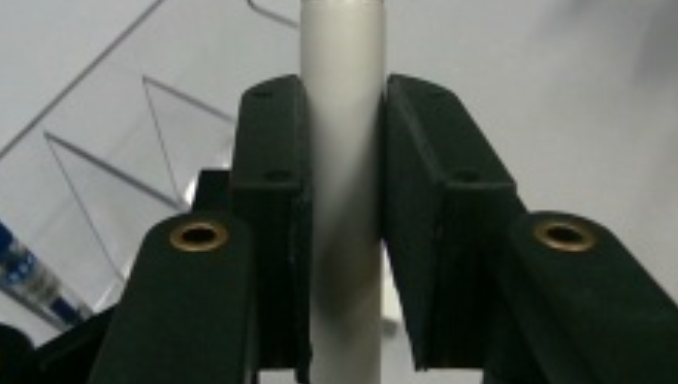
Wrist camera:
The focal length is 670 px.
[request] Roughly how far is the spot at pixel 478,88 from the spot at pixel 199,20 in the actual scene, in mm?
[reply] 154 mm
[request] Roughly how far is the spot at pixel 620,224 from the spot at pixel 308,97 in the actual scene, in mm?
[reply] 233 mm
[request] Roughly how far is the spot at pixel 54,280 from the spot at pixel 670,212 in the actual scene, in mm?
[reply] 250 mm
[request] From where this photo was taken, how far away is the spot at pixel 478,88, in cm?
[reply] 33.5 cm
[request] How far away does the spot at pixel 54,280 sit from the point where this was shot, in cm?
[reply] 18.7 cm
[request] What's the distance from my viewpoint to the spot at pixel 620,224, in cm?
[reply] 29.3 cm
